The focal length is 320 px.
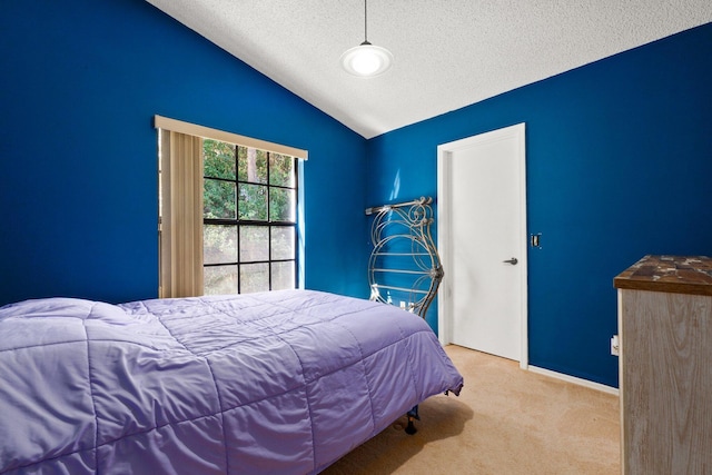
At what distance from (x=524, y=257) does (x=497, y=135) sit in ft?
3.73

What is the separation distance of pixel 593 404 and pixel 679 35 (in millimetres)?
2497

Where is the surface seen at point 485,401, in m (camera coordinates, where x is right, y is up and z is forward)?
(0.90, -1.13, 2.19)

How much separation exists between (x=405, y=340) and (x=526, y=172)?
192 cm

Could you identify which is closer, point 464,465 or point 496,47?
point 464,465

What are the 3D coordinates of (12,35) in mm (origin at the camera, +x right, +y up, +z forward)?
(-2132, 1258, 1964)

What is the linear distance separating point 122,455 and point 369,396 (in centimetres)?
93

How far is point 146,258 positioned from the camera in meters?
2.44

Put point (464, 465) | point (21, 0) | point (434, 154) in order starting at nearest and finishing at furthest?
point (464, 465) → point (21, 0) → point (434, 154)

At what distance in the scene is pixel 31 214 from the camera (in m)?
2.01

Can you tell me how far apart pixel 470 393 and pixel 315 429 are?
151 centimetres

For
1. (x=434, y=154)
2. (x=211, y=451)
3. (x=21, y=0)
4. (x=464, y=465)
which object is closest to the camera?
(x=211, y=451)

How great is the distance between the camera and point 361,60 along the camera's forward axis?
1.86 metres

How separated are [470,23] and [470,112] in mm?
1041

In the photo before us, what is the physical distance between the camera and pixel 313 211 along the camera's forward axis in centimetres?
350

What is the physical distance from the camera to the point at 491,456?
162 cm

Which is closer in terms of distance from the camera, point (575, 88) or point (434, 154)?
point (575, 88)

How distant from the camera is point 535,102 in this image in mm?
2684

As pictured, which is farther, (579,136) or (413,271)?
(413,271)

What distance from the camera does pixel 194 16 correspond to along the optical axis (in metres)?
2.51

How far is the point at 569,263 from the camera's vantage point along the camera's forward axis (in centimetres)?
249

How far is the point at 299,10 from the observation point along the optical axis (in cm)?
224

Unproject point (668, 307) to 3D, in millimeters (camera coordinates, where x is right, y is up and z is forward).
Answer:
(805, -181, 816)
